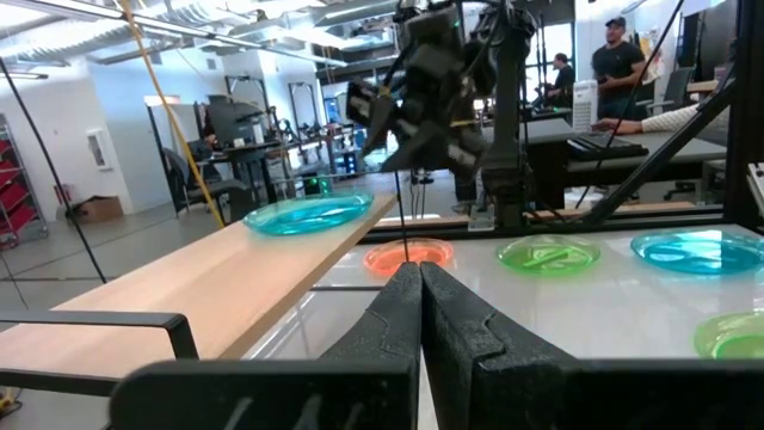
The side offset from the fingertips to the blue plate seen at 312,214 works out to 4.0 in to the left.
Depth-wise, along the approach, the blue plate seen at 312,214 lies in front of the fingers by 13.8 in.
